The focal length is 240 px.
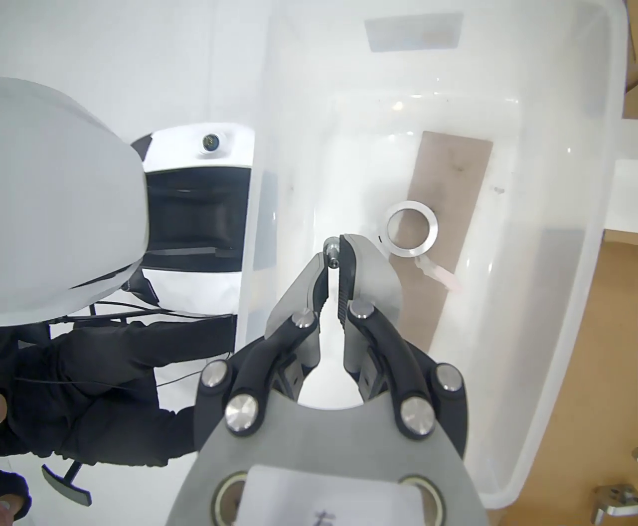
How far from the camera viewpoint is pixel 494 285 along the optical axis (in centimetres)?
21.0

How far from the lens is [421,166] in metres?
0.215

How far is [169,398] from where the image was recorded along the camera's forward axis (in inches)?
35.32

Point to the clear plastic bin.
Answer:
(563, 309)

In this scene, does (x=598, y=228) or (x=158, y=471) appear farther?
(x=158, y=471)

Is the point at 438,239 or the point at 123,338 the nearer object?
the point at 438,239

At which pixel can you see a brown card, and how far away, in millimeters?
[463,165], 207 millimeters

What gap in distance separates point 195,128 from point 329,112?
0.657 meters

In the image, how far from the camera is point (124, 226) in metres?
0.238

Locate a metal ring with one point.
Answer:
(412,227)

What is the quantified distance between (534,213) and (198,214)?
2.403 feet

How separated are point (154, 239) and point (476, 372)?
0.774 metres

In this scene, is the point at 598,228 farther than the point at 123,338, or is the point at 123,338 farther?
the point at 123,338

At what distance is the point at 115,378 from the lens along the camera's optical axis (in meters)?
0.650

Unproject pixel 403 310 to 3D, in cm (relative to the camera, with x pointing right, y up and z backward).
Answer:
(7.4, -5.6, -23.1)

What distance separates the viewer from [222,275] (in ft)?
2.253

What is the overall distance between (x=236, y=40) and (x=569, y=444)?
4.733 feet

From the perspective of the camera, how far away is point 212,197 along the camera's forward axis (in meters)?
0.686

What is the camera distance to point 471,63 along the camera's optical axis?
0.180m

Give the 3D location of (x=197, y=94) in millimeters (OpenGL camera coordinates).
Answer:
(-584, 700, -1011)

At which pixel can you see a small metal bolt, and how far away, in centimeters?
[330, 247], 12.8 centimeters
